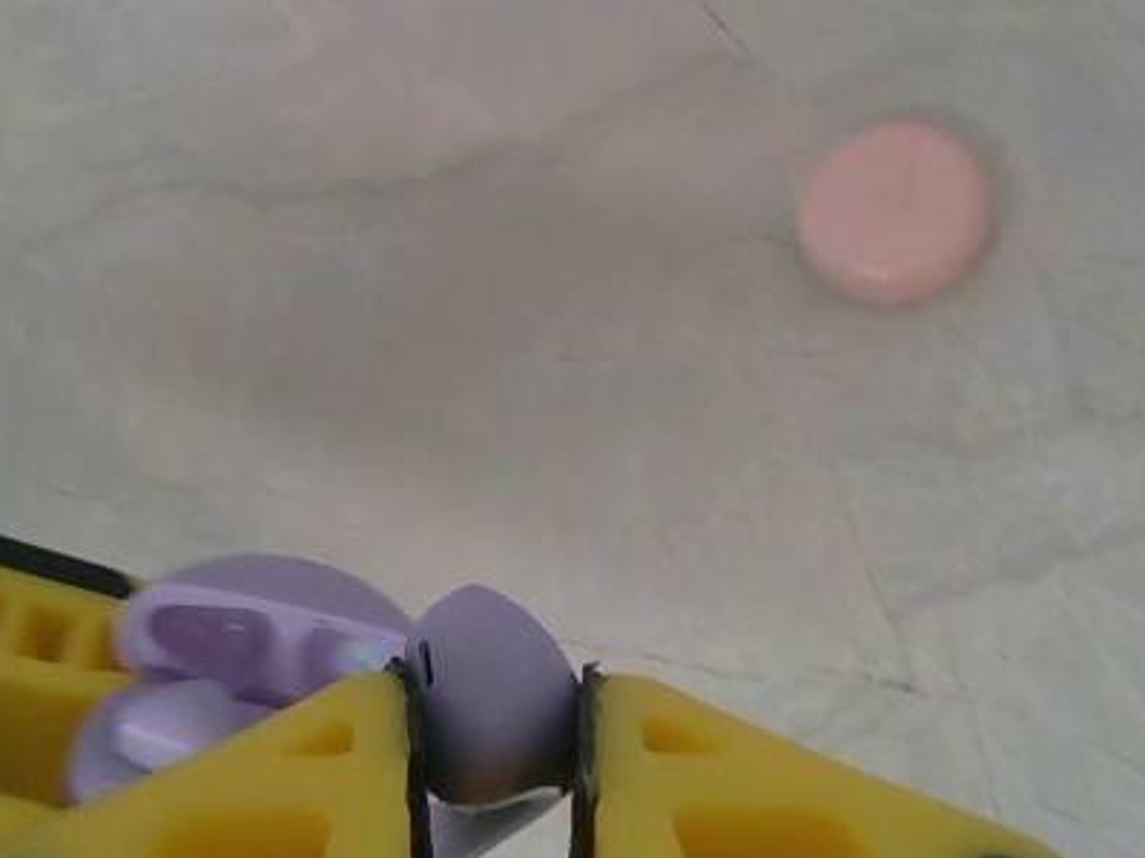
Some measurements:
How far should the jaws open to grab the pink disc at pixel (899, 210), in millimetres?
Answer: Approximately 49 millimetres.
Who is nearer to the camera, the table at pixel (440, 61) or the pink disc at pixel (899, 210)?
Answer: The pink disc.
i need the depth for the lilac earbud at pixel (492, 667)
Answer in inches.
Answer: Approximately 3.4 inches.
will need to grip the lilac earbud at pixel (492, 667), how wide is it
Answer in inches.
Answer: Approximately 0.5 inches.
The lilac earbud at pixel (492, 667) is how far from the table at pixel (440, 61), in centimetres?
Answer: Approximately 32.5 centimetres.
